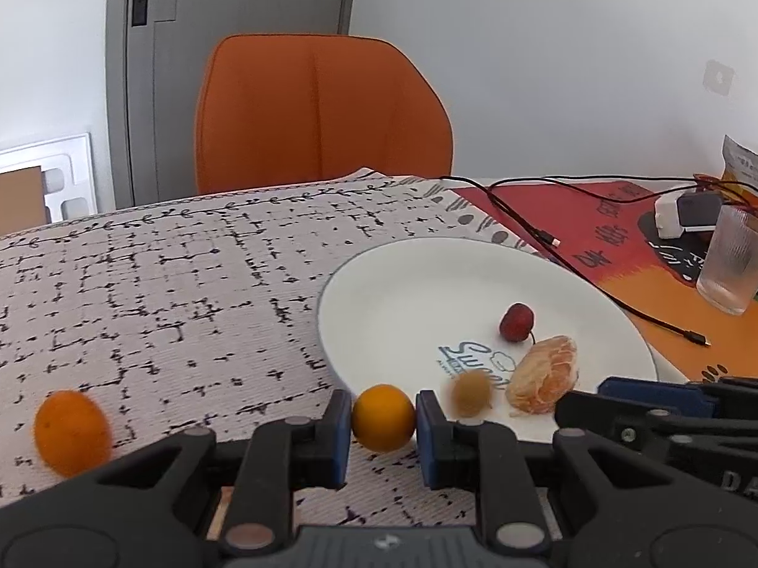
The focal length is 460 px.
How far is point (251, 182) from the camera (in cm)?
64.6
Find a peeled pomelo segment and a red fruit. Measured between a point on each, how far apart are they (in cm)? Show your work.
Peeled pomelo segment: at (543, 377), depth ≈ 24.8 cm
Red fruit: at (519, 318), depth ≈ 29.0 cm
Gap in the image plane ≈ 3.1 cm
Depth gap = 29.0 − 24.8 = 4.2 cm
Total distance = √(gap in the image plane² + depth gap²) = √(3.1² + 4.2²) = 5.2 cm
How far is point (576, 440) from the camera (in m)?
0.09
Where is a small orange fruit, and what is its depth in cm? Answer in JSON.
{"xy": [72, 433], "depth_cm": 16.2}
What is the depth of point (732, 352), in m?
0.34
